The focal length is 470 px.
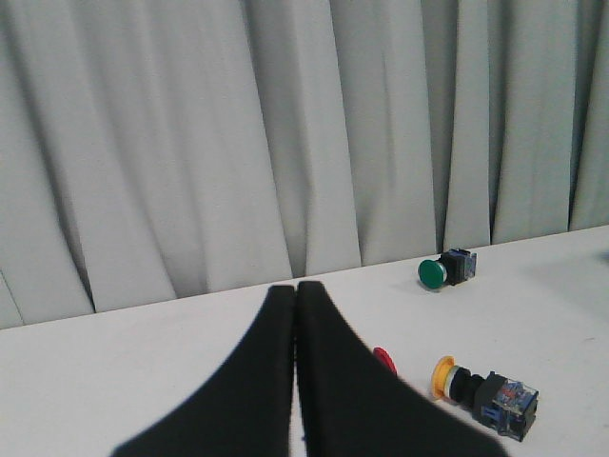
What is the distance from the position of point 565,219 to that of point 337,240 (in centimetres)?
34.8

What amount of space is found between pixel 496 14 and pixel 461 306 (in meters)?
0.371

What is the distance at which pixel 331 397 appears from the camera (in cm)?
7.2

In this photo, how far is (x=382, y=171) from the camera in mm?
647

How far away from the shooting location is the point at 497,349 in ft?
1.554

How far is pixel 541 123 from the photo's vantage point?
2.102 ft

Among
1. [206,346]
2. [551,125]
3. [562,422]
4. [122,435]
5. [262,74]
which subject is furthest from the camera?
[551,125]

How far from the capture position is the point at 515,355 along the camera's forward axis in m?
0.461

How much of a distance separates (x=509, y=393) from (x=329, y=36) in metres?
0.427

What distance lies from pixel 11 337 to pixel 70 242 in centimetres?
14.5

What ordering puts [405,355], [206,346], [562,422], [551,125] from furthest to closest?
[551,125], [206,346], [405,355], [562,422]

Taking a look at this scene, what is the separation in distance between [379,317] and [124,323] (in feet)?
1.090

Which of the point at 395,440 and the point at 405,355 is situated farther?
the point at 405,355

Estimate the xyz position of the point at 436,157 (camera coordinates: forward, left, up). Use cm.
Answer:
(66.1, -18.6, 7.0)

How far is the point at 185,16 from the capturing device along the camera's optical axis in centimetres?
54.1

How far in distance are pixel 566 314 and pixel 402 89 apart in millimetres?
326

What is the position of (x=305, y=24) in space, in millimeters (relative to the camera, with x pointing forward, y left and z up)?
(555, -1, 217)

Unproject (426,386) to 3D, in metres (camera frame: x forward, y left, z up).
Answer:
(0.434, -0.113, -0.165)

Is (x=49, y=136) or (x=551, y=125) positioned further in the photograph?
(x=551, y=125)

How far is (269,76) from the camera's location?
59.6 cm

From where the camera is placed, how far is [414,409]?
6.9 cm

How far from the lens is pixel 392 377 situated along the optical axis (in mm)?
78

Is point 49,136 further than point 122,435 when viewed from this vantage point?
Yes
